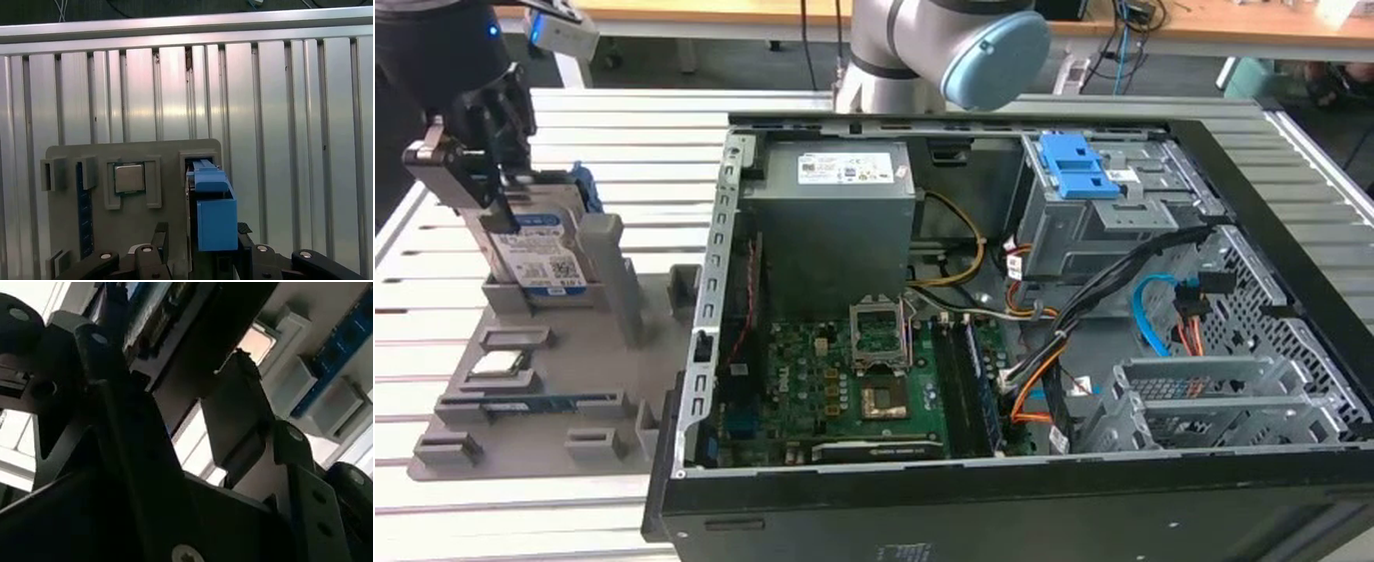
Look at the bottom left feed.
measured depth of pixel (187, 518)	0.07 meters
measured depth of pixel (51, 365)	0.10 meters
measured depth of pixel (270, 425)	0.12 meters
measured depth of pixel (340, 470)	0.12 meters
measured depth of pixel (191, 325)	0.11 meters
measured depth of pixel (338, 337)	0.28 meters
